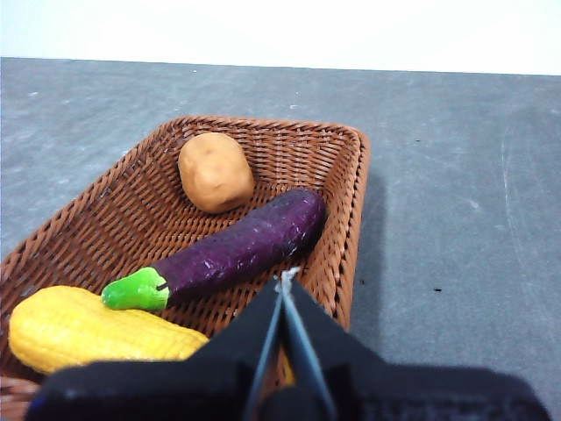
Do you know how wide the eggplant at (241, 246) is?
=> The eggplant at (241, 246): about 3.4cm.
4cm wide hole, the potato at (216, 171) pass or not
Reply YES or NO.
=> NO
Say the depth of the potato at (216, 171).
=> Around 29.9cm.
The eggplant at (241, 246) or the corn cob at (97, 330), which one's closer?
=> The nearer one is the corn cob.
